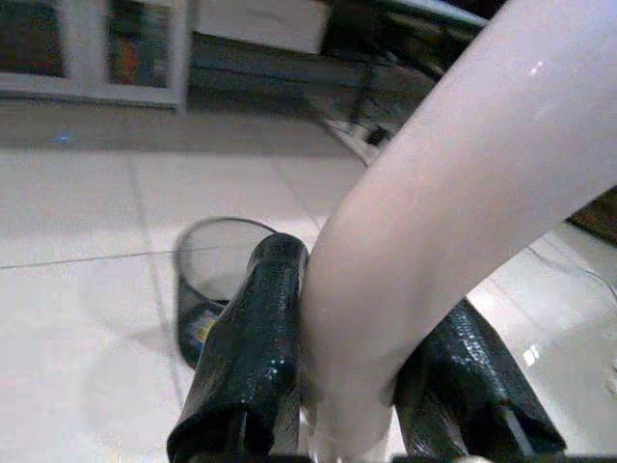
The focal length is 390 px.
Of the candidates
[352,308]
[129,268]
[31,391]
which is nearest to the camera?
[352,308]

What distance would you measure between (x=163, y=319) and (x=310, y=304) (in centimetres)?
81.6

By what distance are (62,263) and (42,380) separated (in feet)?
0.878

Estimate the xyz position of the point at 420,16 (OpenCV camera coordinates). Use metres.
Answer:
(0.283, -0.526, 0.975)

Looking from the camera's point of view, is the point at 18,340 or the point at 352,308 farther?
the point at 18,340

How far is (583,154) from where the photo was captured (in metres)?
0.069

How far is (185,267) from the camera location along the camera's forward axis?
2.315 ft

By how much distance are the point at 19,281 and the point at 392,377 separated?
3.088ft

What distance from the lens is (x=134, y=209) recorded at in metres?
1.023

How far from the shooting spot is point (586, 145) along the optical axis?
0.068m

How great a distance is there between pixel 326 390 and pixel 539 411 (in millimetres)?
37

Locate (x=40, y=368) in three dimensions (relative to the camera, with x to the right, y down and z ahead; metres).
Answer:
(-0.464, 0.246, 0.673)

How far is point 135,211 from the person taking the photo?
1.018m

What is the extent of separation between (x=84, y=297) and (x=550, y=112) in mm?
898

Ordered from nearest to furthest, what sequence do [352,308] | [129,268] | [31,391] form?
[352,308], [31,391], [129,268]

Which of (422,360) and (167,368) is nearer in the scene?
(422,360)

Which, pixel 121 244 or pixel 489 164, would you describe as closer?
pixel 489 164

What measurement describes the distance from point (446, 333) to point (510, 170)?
34 millimetres

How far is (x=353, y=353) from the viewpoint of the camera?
0.062m

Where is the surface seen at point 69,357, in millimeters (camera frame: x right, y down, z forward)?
(-430, 236, 702)

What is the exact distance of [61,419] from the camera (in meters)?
0.625

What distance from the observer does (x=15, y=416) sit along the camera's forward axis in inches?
24.13

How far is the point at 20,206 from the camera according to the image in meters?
0.925
